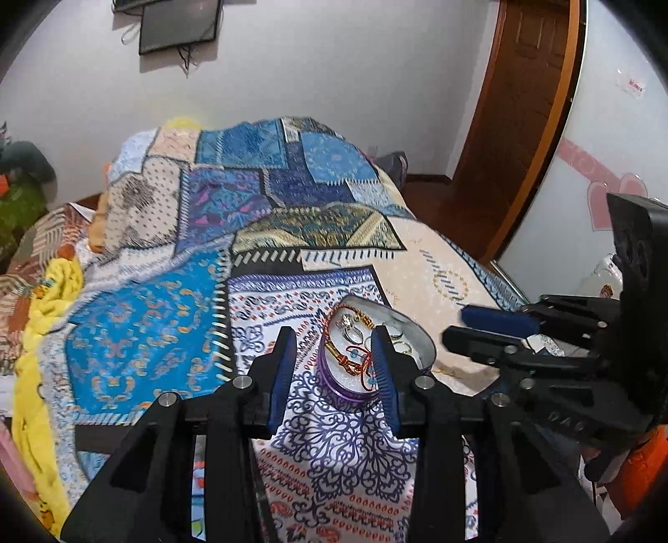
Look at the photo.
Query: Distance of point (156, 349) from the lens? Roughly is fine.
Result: 190 millimeters or so.
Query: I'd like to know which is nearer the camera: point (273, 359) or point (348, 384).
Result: Point (273, 359).
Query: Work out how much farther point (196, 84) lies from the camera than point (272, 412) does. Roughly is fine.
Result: Point (196, 84) is 844 millimeters farther back.
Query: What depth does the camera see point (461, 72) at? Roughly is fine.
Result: 1360 millimeters, roughly.
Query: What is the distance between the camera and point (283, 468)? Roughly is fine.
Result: It's about 147 millimeters away.
